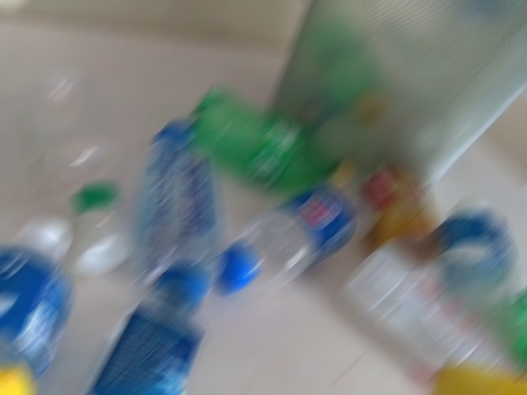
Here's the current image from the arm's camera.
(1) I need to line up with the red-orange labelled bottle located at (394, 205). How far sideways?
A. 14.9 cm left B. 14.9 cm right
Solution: B
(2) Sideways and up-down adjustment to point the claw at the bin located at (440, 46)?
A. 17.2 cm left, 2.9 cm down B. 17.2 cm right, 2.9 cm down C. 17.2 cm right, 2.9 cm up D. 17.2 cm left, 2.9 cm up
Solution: C
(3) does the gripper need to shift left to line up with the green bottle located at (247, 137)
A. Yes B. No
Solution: B
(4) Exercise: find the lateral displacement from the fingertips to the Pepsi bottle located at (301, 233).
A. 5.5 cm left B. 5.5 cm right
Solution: B
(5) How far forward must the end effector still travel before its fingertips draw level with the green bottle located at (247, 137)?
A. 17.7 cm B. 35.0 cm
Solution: B
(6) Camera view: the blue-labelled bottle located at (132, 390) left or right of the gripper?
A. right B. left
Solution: B
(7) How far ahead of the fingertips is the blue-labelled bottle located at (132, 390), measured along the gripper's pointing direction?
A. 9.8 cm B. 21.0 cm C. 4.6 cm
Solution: A
